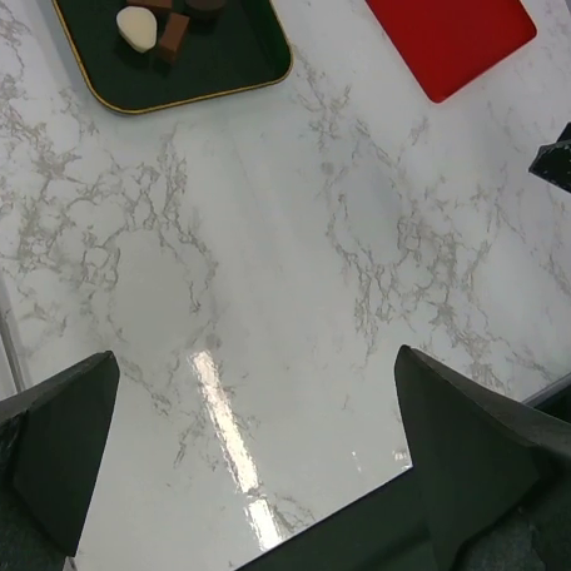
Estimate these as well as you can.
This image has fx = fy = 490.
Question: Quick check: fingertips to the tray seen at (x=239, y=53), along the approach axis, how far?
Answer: 36.7 centimetres in the pointing direction.

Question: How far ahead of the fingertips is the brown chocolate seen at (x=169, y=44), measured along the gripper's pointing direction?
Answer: The brown chocolate seen at (x=169, y=44): 32.5 centimetres.

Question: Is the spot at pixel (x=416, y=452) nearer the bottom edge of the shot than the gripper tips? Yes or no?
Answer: Yes.

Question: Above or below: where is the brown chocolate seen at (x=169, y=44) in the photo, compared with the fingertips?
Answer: The brown chocolate seen at (x=169, y=44) appears above the fingertips in the photo.

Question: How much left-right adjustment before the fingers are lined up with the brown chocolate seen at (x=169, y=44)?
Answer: Looks like 6.9 centimetres to the left.

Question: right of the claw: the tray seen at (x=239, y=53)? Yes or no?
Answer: no

